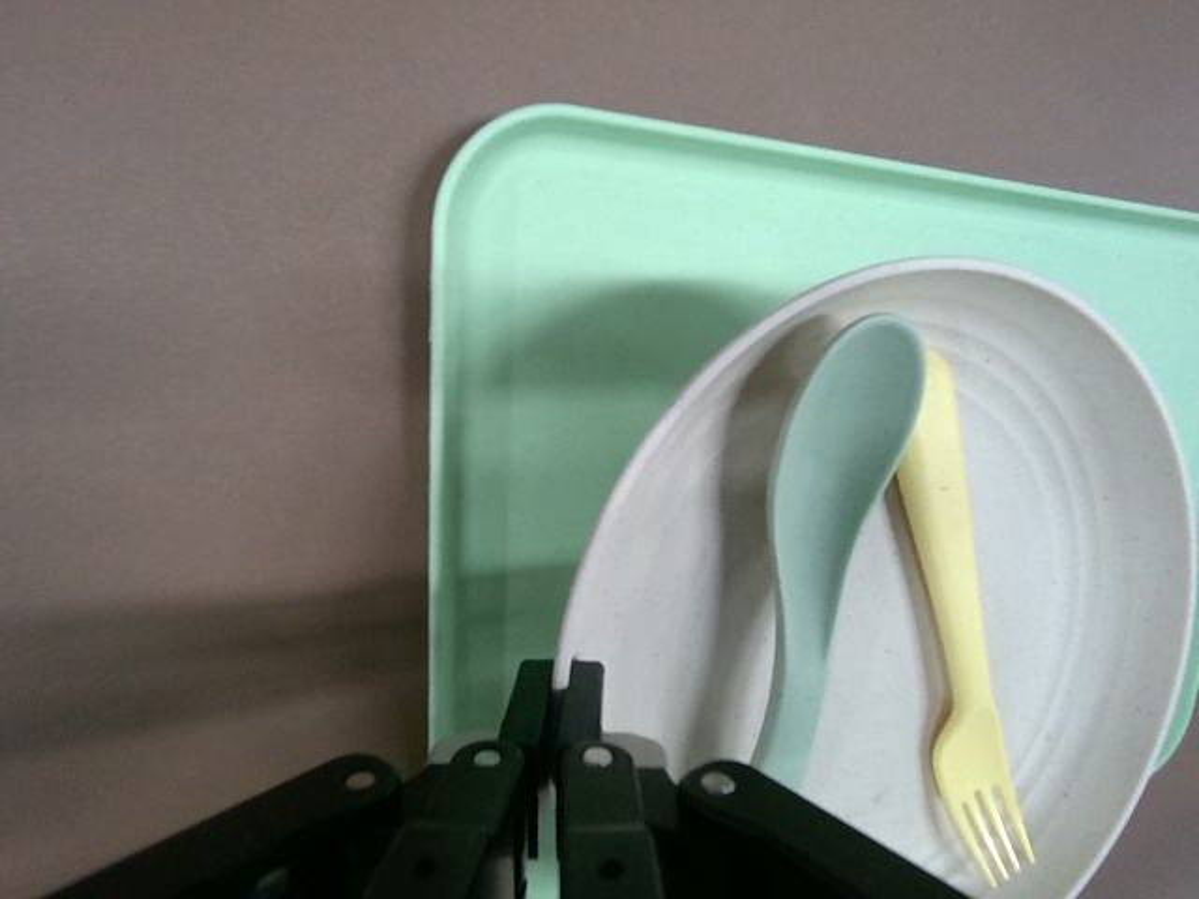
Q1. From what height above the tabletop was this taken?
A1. 0.201 m.

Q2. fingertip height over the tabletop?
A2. 0.061 m.

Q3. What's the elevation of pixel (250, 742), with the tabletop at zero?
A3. 0.000 m.

